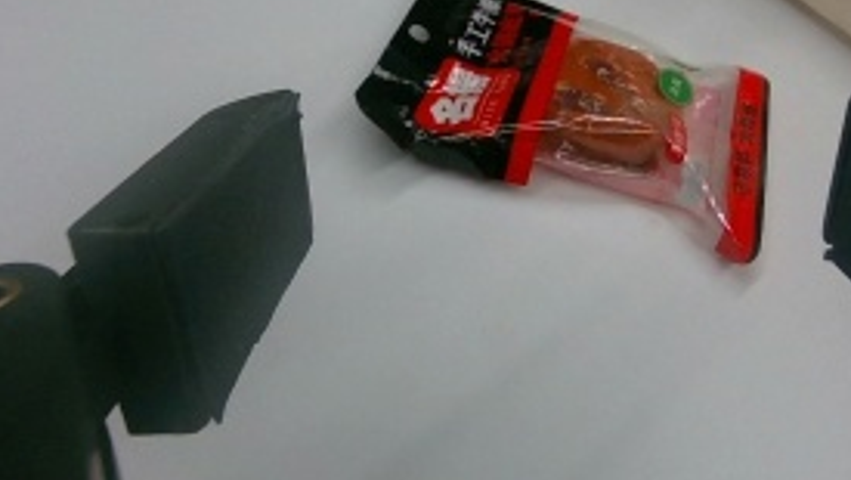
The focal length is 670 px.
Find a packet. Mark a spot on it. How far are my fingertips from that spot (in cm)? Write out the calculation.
Where the fingertips would meet: at (555, 132), depth ≈ 10.8 cm
Packet: at (509, 88), depth ≈ 25.5 cm
Ahead = object depth - fingertip depth = 25.5 - 10.8 = 14.7 cm
Right of the fingertips ≈ -1.1 cm
Down from the fingertips ≈ -2.3 cm
Straight-line distance = √(ahead² + right² + down²) = √(14.7² + (-1.1)² + (-2.3)²) = 14.9 cm
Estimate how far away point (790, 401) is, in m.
0.21
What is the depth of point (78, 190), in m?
0.21
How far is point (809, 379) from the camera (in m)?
0.22
